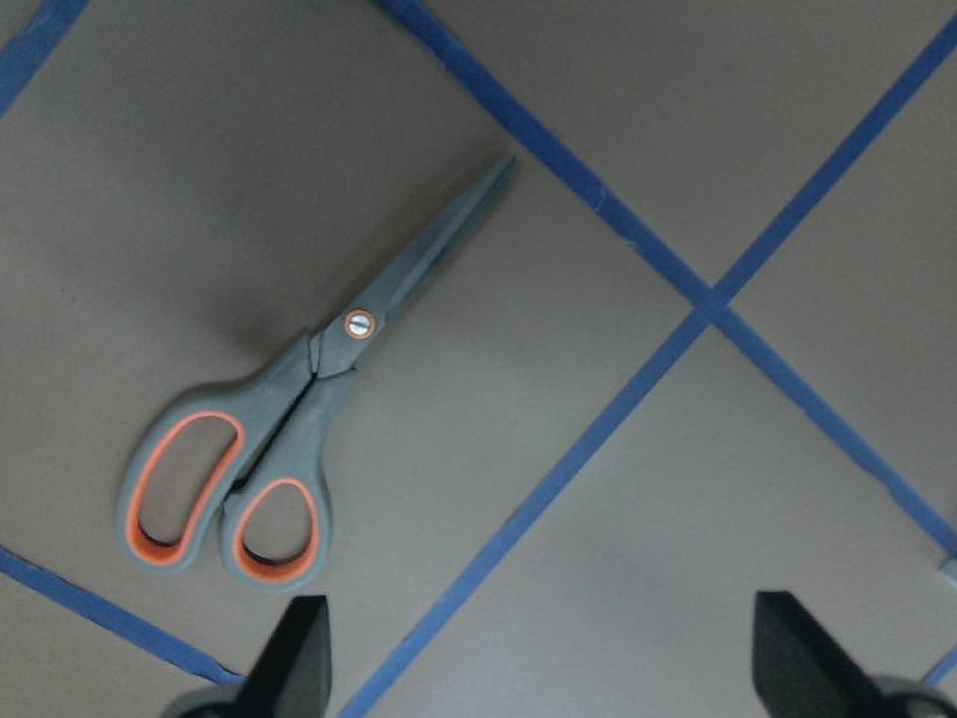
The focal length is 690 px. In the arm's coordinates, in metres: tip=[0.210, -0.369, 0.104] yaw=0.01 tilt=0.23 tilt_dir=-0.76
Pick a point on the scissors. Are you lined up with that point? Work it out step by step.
Scissors: pixel (280, 412)
Where the gripper would land: (464, 431)
Error right in the picture: about -0.068 m
Error up in the picture: about 0.017 m
Picture right, in the arm's axes = (cos(yaw), sin(yaw)) = (cos(0.01), sin(0.01)) = (1.000, 0.010)
Picture up, in the arm's axes = (-sin(yaw), cos(yaw)) = (-0.010, 1.000)
Move = error right * picture right + error up * picture up = -0.068 * (1.000, 0.010) + 0.017 * (-0.010, 1.000) = (-0.068, 0.016) m
Target = tip + move = (0.210, -0.369) + (-0.068, 0.016) = (0.142, -0.353) m
Length of the move = sqrt((-0.068)^2 + 0.016^2) = 0.070 m
Lined up (within 0.02 m)? 0.070 >= 0.02, so no
